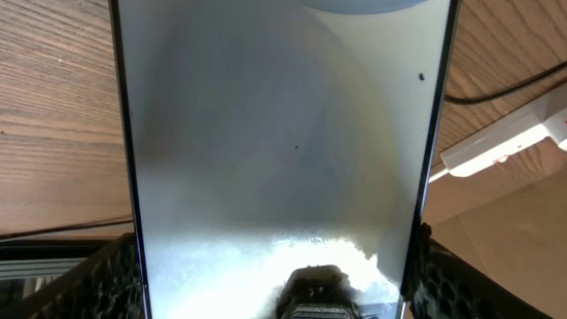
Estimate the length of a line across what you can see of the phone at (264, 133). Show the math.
True span ~ 7.0 cm
Edge pixels: (125, 133), (435, 133)
Span in pixels = 435 - 125 = 310 px
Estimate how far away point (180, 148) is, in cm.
7.6
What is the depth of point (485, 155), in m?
0.36
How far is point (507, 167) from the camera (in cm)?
50.9
